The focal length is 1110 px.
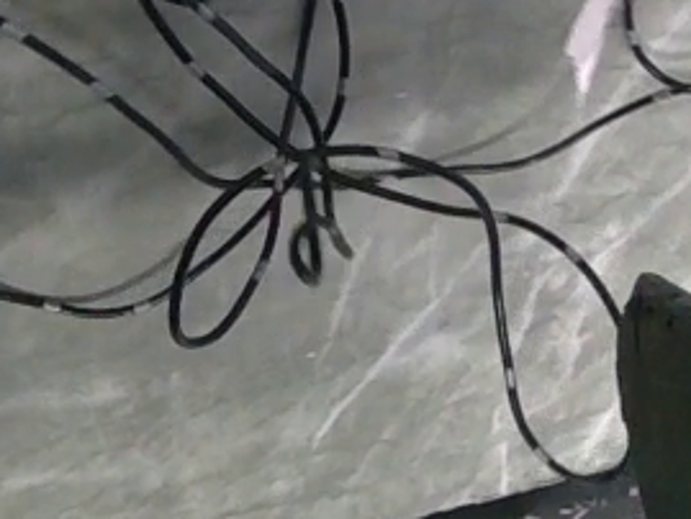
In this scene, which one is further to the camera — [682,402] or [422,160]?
[422,160]

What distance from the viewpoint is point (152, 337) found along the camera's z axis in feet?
0.60

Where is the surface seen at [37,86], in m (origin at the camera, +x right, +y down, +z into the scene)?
(-0.041, -0.023, 0.146)

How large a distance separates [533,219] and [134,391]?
0.08 meters

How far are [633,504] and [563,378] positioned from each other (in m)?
0.06

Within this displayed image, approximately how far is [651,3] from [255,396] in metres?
0.10

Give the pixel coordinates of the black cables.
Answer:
[299, 160]

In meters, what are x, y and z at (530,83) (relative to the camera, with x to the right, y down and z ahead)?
(0.030, -0.029, 0.181)

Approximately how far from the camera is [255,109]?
0.16 m

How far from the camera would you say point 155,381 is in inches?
7.40

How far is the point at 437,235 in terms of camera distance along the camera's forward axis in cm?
19.4

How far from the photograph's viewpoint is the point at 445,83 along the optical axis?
17.4cm

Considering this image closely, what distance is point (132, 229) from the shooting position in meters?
0.17

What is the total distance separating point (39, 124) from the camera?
0.491ft

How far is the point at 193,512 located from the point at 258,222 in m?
0.07

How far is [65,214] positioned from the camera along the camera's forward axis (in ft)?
0.53

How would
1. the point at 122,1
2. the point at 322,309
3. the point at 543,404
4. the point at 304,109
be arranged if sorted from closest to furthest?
the point at 122,1, the point at 304,109, the point at 322,309, the point at 543,404

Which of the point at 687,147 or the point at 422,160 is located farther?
the point at 687,147
